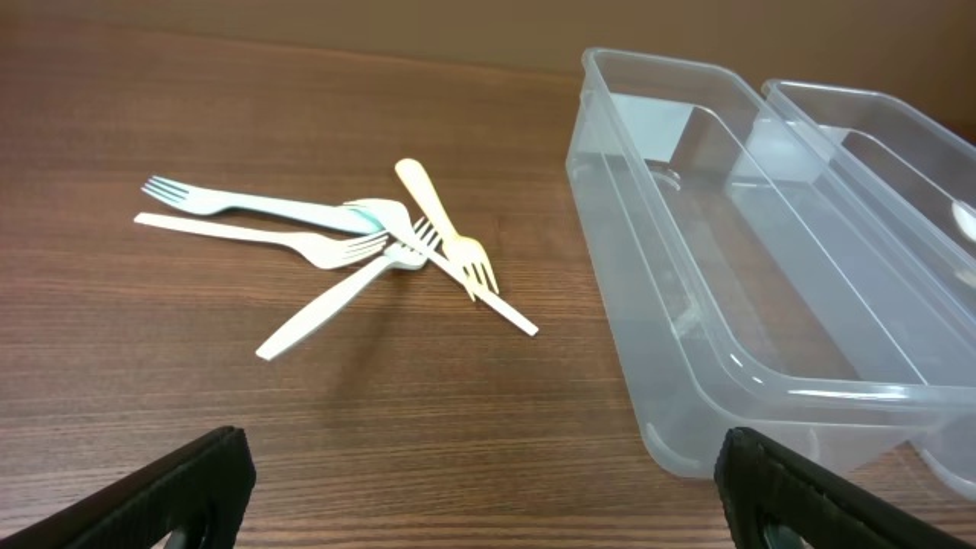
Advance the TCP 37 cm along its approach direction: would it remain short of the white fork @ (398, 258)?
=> nope
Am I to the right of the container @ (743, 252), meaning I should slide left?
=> nope
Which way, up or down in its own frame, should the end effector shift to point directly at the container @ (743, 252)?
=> down
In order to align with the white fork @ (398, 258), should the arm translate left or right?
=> left
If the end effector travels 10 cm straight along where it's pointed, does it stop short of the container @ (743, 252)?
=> yep
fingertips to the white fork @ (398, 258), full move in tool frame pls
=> left 5.7 cm, down 5.7 cm, forward 21.8 cm
